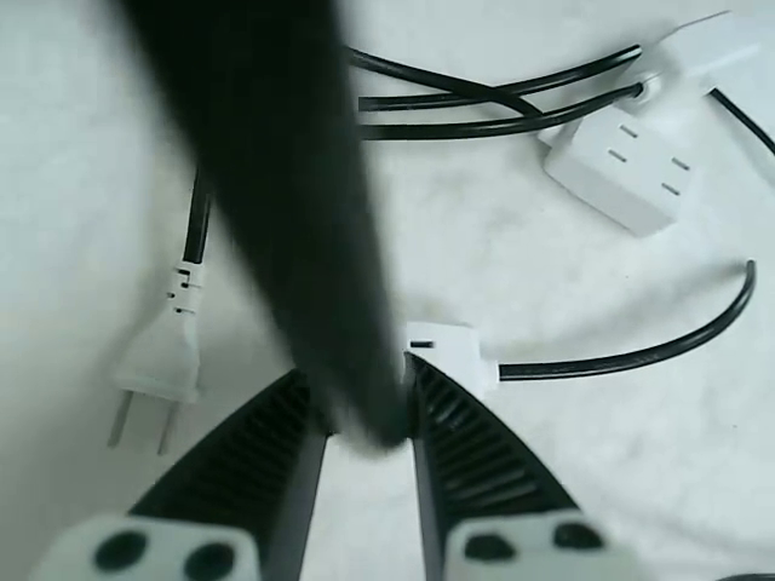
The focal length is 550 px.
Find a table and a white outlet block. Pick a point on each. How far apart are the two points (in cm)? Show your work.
Table: pixel (73, 145), depth ≈ 17.8 cm
White outlet block: pixel (621, 168), depth ≈ 19.1 cm
Gap across the image ≈ 18.3 cm
Depth gap = 19.1 - 17.8 = 1.3 cm
Straight-line distance = √(gap across the image² + depth gap²) = √(18.3² + 1.3²) = 18.3 cm
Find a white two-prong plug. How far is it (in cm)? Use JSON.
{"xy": [159, 360], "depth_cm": 15.8}
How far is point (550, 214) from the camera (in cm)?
20.2
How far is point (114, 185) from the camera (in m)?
0.177
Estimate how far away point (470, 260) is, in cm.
19.2
